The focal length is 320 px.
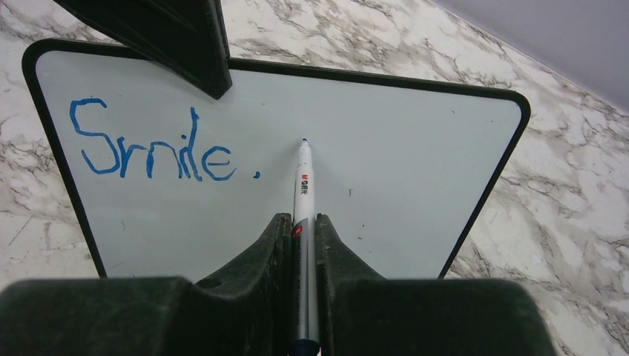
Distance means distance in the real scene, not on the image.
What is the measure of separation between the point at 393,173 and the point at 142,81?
0.544 ft

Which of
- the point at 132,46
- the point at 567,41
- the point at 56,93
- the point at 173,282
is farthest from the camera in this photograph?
the point at 567,41

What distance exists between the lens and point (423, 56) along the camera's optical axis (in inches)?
18.43

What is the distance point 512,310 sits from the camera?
0.107ft

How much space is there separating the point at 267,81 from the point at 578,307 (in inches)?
17.41

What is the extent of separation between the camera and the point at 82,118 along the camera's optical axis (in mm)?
185

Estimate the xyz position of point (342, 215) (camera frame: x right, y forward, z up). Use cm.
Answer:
(1.9, 24.2, -2.6)

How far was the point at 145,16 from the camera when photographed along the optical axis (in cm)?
14.7

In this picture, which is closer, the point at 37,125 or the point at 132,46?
the point at 132,46

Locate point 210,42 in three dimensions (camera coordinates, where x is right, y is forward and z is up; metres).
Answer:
(-0.052, 0.158, 0.068)

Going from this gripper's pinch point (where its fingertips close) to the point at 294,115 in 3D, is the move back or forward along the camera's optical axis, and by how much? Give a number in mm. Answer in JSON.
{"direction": "forward", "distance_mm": 47}

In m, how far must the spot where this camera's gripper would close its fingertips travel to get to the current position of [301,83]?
0.083

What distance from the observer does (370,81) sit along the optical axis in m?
0.189

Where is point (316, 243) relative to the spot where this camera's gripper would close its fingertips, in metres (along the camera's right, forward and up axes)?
(0.005, -0.043, -0.002)

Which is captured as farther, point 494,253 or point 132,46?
point 494,253

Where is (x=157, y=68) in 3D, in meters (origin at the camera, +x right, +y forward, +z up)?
(-0.087, 0.174, 0.061)

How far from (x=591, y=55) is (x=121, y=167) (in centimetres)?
64.5

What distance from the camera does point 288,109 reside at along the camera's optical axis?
7.61 inches

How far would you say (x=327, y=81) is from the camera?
0.611 feet

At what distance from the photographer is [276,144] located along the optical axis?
206 millimetres

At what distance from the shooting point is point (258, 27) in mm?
429

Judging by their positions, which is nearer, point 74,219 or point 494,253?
point 74,219

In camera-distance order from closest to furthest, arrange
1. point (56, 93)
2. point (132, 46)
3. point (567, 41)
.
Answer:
point (132, 46), point (56, 93), point (567, 41)

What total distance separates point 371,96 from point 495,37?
0.451 metres

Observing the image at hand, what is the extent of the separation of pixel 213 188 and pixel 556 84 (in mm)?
557

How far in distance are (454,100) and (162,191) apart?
0.657ft

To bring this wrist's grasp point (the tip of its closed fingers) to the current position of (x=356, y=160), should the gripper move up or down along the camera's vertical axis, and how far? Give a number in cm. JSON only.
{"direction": "up", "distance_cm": 3.2}
